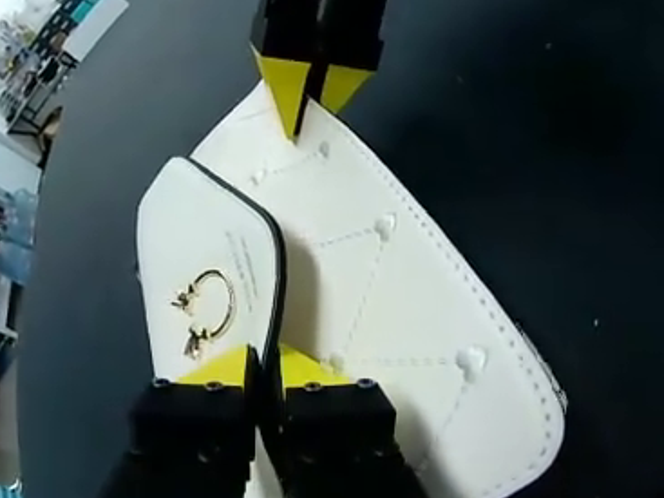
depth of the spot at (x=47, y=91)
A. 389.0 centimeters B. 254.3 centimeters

A.

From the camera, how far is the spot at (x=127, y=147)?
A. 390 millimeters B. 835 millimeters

A.

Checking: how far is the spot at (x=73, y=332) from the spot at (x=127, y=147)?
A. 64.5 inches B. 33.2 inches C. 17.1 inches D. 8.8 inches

D.

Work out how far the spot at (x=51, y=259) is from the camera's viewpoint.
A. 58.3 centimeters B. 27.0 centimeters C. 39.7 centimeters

C.

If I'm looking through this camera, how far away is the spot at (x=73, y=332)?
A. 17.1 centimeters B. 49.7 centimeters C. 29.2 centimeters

C.

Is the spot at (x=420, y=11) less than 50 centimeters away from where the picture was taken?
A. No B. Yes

B.

